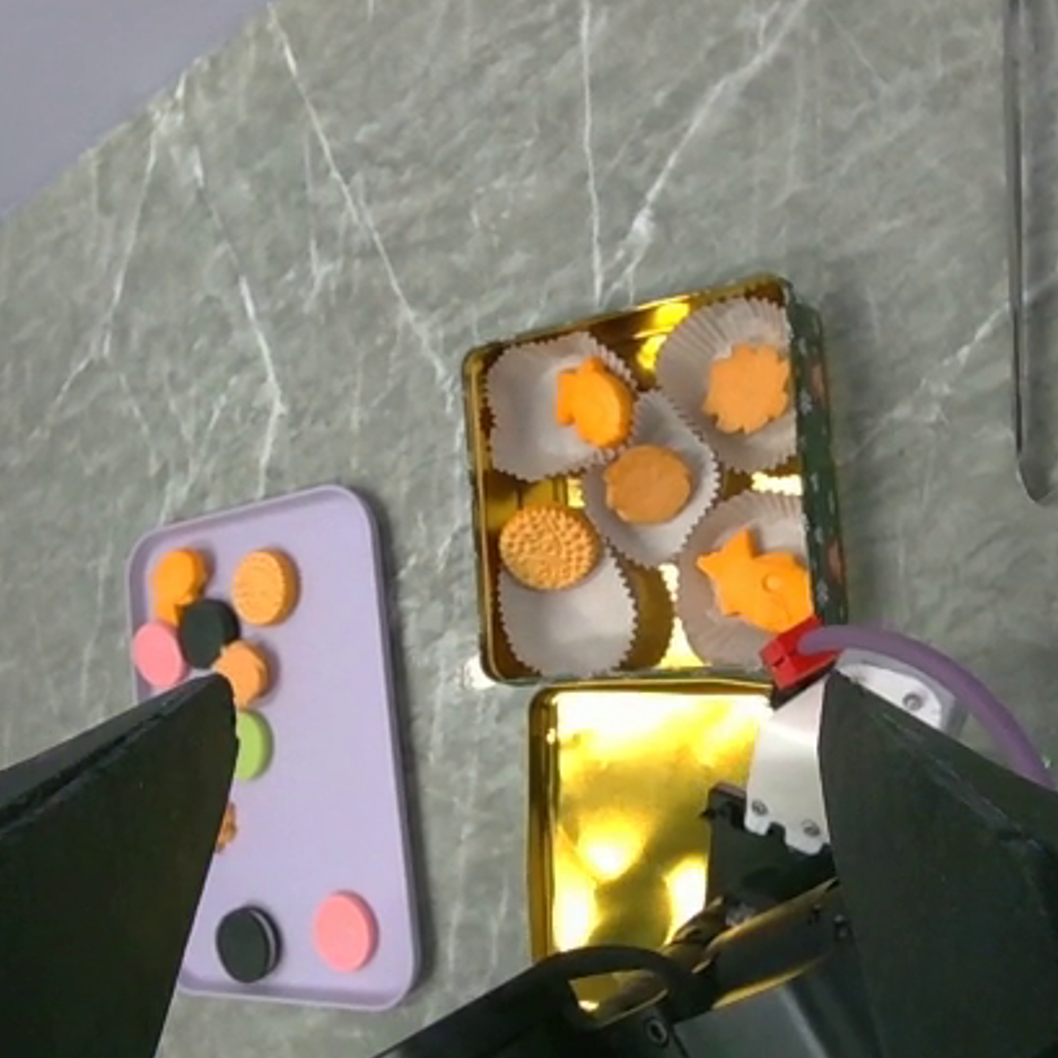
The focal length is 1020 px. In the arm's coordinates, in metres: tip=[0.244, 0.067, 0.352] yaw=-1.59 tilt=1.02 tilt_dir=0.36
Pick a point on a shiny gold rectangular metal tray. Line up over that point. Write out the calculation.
Shiny gold rectangular metal tray: at (636, 330)
Going straight down, the gripper lands at: (957, 651)
Offset right in the image ≈ -0.138 m
Offset up in the image ≈ 0.152 m
Image right, in the arm's axes = (cos(yaw), sin(yaw)) = (cos(-1.59), sin(-1.59)) = (-0.019, -1.000)
Image up, in the arm's axes = (-sin(yaw), cos(yaw)) = (1.000, -0.019)
Move = offset right × image right + offset up × image up = -0.138 × (-0.019, -1.000) + 0.152 × (1.000, -0.019) = (0.155, 0.135) m
New position = tip + move = (0.244, 0.067) + (0.155, 0.135) = (0.399, 0.202) m
Length of the move = √(0.155² + 0.135²) = 0.206 m
Lined up before the move (within 0.02 m)? 0.206 ≥ 0.02, so no
